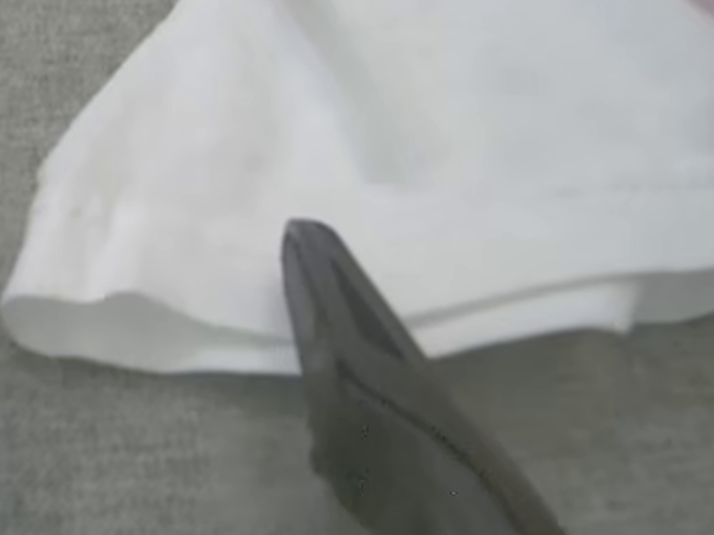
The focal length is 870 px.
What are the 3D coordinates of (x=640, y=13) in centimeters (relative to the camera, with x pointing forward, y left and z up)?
(12.9, -3.7, 3.5)

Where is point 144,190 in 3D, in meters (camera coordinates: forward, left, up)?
(0.108, 0.026, 0.010)

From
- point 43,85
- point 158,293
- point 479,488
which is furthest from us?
point 43,85

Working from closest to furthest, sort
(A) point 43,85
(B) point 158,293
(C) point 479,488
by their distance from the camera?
1. (C) point 479,488
2. (B) point 158,293
3. (A) point 43,85

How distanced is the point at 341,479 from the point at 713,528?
4.6 centimetres

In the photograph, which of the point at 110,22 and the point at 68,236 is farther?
the point at 110,22

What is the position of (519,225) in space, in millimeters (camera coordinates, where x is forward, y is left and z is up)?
(113, -19, 5)

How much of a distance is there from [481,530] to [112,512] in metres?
0.039

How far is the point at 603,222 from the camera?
0.114 meters

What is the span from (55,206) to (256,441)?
0.120 ft

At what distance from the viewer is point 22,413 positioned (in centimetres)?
9.5

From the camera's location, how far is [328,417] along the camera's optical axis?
0.089 metres

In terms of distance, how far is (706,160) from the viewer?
12.1cm

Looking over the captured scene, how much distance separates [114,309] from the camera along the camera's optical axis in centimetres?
9.9

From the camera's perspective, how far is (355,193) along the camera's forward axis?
117 mm

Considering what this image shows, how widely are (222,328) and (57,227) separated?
23 millimetres

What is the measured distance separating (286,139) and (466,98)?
0.079ft

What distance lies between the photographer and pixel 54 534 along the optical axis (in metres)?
0.090

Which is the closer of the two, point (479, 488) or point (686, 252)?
point (479, 488)

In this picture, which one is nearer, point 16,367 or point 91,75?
point 16,367

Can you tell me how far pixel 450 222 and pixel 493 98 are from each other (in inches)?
0.80

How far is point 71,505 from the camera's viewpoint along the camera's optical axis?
91 millimetres

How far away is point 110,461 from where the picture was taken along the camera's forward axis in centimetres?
9.5
